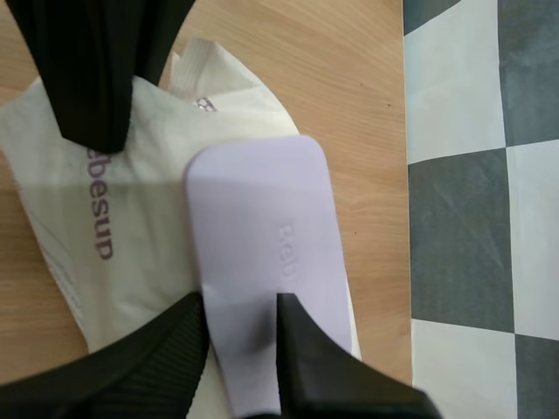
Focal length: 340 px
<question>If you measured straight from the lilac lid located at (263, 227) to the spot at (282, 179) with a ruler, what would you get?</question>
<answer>I get 0.021 m.</answer>
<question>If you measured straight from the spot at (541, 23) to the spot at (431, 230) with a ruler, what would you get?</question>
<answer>I get 0.191 m.</answer>
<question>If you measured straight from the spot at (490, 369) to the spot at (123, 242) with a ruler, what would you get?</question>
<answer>I get 0.304 m.</answer>
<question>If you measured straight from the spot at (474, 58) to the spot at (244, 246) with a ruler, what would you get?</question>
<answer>I get 0.312 m.</answer>
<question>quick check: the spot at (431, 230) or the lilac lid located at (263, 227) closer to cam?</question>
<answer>That's the lilac lid located at (263, 227).</answer>
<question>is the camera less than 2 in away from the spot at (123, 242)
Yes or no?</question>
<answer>no</answer>
